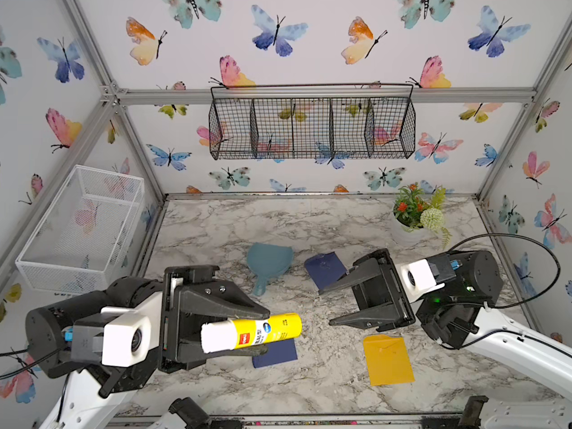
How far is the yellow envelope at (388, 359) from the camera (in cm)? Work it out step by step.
Actual size: about 11.5 cm
Edge pixels: (367, 363), (409, 355)
Apparent size = sqrt((409 - 367)^2 + (363 - 355)^2) = 43 px
Focal length: about 340 px
Distance = focal length * actual size / apparent size = 340 * 11.5 / 43 = 90.9 cm
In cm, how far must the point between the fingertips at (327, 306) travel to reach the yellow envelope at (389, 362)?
55.9
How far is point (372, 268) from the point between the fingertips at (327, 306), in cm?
7.3
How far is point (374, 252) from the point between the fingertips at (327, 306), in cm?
10.0
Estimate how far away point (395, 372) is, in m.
0.851
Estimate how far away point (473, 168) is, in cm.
117.4
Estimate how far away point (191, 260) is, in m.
1.062
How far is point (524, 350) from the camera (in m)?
0.450
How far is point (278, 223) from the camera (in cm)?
116.1
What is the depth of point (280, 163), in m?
1.178
